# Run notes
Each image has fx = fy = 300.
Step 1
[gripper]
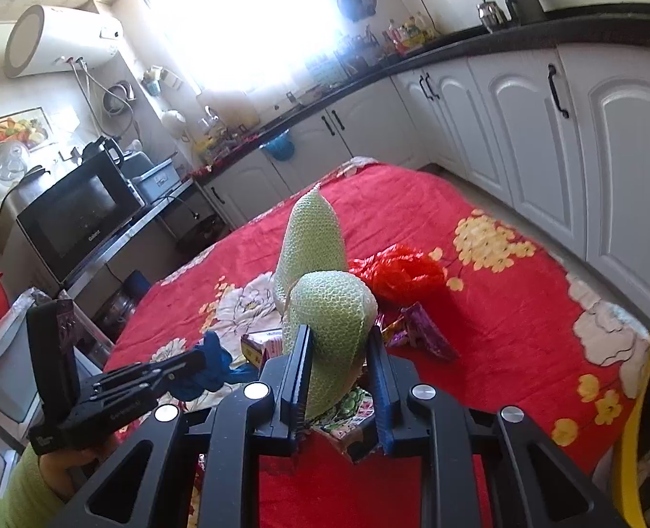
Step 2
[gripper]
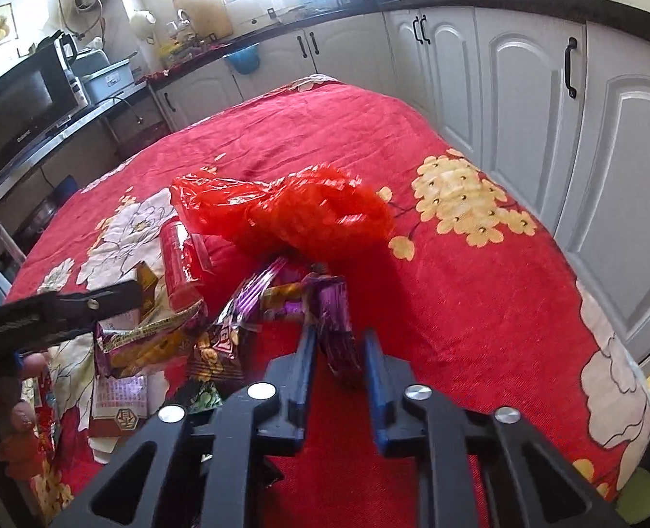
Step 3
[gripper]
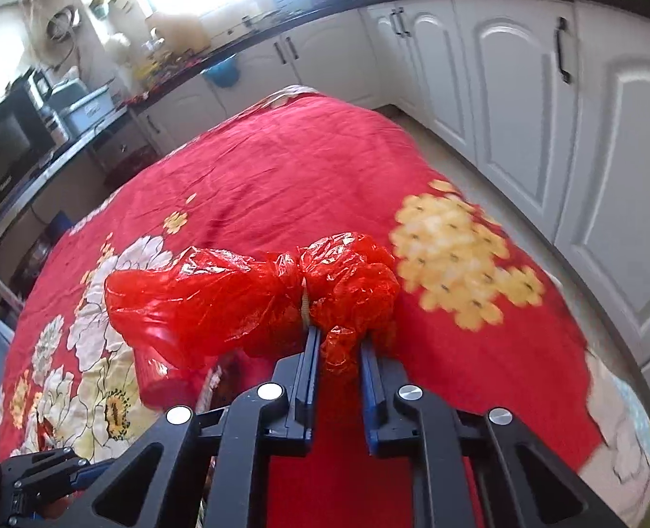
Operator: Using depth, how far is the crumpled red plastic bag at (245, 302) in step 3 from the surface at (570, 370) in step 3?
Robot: 13.8 cm
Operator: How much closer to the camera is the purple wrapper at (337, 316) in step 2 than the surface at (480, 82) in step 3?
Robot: 48.7 cm
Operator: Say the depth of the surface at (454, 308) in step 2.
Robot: 12.5 cm
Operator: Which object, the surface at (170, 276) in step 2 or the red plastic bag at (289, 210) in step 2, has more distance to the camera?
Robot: the surface at (170, 276) in step 2
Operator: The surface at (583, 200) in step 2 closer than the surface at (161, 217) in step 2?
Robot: no
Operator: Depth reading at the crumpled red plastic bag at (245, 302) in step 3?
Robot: 11.7 cm
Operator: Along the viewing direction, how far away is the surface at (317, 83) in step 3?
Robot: 130.2 cm
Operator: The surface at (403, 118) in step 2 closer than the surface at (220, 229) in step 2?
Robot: no
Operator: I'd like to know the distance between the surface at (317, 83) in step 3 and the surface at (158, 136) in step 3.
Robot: 89.5 cm
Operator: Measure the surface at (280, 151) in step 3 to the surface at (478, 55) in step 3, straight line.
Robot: 63.8 cm
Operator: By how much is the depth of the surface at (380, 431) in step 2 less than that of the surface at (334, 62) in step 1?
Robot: 168.5 cm
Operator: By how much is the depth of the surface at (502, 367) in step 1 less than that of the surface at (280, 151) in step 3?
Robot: 13.5 cm
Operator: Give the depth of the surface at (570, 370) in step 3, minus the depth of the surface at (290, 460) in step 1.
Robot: -10.7 cm
